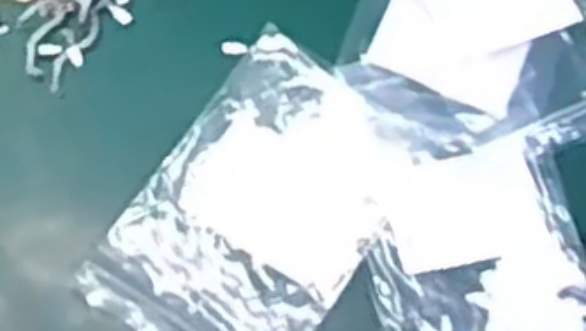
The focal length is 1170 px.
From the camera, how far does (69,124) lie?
53.7 cm

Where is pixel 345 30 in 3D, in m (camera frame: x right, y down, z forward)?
(0.025, -0.065, 0.564)

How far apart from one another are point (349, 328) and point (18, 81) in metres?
0.19

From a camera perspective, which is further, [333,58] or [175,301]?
[333,58]

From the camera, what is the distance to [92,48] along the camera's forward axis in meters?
0.55

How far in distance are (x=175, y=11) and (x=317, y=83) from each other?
0.08 meters

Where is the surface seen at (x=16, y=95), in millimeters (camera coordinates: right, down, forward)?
(-128, -32, 540)

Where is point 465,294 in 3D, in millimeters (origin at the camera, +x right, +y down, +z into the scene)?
(76, 57, 524)

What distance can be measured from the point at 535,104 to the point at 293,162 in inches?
4.64

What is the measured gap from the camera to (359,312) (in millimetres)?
515

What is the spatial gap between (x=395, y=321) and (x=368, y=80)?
0.11m

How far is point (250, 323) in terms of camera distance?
50.9 cm

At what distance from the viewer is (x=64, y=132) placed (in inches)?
21.09

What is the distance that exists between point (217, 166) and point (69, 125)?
0.07 meters

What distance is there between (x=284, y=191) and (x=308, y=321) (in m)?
0.06

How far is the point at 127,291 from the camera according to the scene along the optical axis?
50.8 cm

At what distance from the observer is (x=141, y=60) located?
0.55 meters

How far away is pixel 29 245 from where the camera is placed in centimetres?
51.7

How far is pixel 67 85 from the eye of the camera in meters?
0.54
